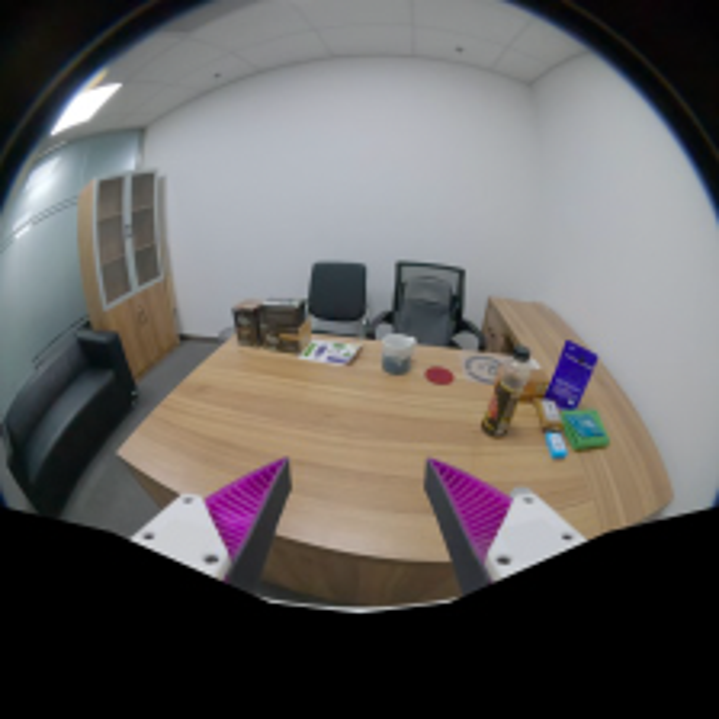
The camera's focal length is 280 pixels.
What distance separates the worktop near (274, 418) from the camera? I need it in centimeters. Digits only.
65.9
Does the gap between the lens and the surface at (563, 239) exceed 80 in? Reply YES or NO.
NO
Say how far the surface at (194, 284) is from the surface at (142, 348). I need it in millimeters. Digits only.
798
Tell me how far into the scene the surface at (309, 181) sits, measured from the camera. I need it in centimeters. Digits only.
170.7
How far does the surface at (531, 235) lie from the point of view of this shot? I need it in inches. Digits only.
63.5
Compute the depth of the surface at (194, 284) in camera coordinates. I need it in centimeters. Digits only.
227.5
